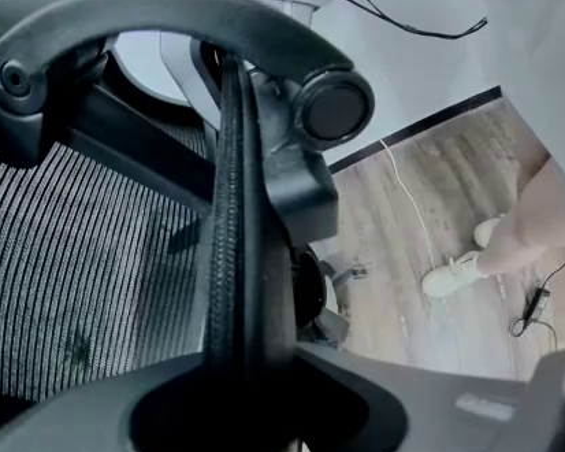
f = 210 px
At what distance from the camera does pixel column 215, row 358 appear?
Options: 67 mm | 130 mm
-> 67 mm
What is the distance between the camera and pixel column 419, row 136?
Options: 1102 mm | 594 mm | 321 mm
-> 1102 mm
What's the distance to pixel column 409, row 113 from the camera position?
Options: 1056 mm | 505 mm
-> 1056 mm
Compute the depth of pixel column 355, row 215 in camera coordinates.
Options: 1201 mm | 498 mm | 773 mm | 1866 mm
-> 1201 mm
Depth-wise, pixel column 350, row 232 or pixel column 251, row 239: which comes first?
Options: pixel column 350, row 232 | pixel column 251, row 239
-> pixel column 251, row 239
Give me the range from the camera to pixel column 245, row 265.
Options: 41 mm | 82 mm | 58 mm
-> 82 mm
